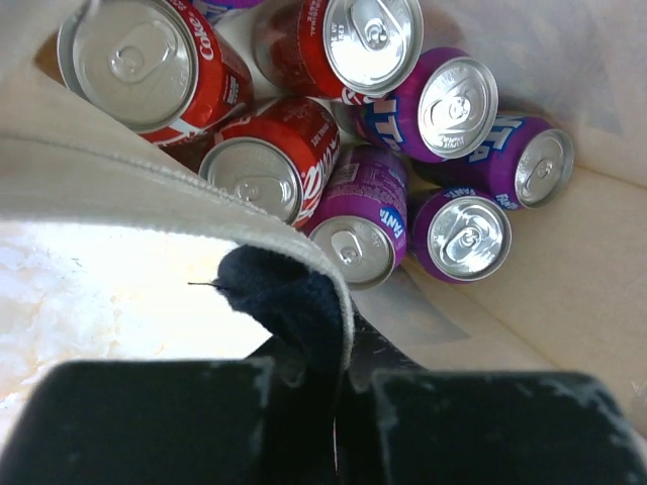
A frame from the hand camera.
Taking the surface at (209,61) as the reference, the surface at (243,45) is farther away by 98 millimetres.
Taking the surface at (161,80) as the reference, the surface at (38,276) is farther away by 118 millimetres.
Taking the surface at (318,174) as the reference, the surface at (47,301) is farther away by 79 millimetres.
